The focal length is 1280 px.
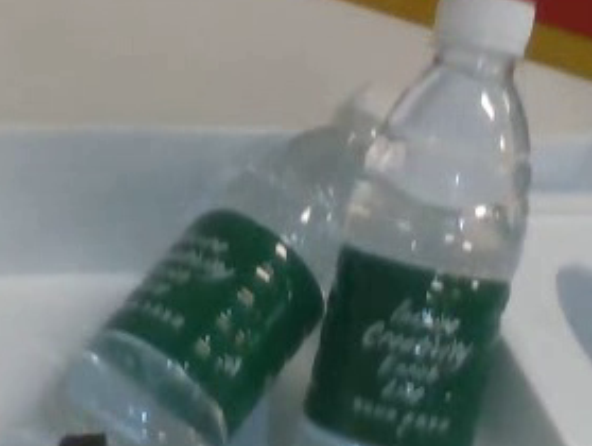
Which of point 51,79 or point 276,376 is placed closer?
point 276,376

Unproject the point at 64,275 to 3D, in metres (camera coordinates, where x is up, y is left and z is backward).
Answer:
(-0.022, 0.097, -0.531)

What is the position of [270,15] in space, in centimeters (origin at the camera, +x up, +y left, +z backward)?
(12.1, 1.5, -75.2)

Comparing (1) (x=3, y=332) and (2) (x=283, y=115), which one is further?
(2) (x=283, y=115)

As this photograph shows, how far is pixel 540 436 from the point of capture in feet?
1.445

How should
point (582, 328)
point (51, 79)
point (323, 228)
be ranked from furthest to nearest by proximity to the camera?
point (51, 79) > point (582, 328) > point (323, 228)

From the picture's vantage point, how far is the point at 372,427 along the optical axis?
0.440 metres

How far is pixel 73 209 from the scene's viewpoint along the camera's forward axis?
0.510 meters

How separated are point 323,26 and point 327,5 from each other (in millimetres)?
26

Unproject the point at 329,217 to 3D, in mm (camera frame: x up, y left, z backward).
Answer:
(2, -12, -479)

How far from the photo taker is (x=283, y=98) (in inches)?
27.10

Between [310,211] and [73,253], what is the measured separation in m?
0.112

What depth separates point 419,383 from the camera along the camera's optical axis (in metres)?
0.436

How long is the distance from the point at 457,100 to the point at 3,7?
0.328 metres

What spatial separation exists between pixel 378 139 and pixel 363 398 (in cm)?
9.0

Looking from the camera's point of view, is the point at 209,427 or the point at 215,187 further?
the point at 215,187

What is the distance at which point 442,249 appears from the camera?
1.421 feet

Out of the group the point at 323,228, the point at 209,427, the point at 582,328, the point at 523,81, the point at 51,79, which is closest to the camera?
the point at 209,427

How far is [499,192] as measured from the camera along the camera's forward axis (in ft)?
1.432

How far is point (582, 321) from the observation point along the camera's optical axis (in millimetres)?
523

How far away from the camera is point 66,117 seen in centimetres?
62.1

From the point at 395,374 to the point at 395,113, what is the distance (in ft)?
0.295

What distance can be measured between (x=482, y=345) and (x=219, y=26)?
1.114 ft
